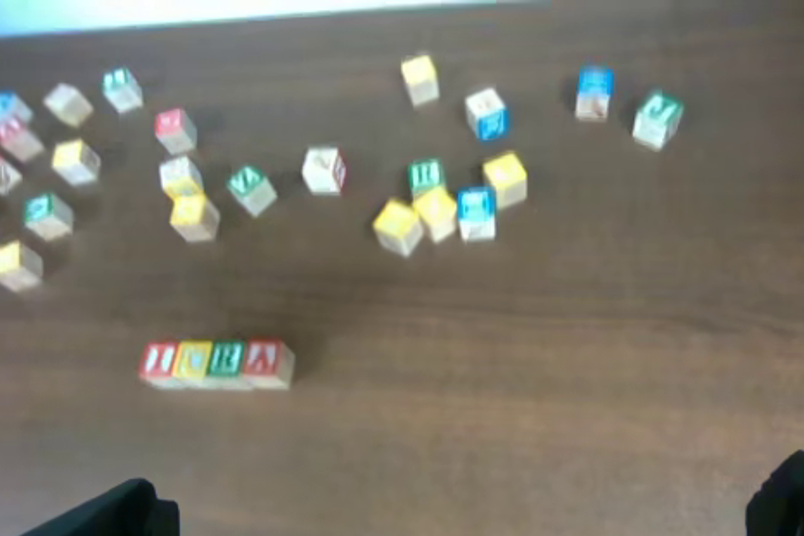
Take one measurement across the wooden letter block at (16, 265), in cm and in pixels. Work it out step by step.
True size: about 5.0 cm
Opposite edges: (16, 241), (16, 291)
Apparent size = 291 - 241 = 50 px
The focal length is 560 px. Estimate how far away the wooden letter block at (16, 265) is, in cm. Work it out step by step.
Depth = focal length * true size / apparent size = 560 * 5.0 / 50 = 56.0 cm
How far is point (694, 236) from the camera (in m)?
0.47
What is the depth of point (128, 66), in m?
0.70
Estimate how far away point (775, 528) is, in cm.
8.6
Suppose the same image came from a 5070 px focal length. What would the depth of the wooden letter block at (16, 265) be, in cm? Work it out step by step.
Depth = focal length * true size / apparent size = 5070 * 5.0 / 50 = 507.0 cm
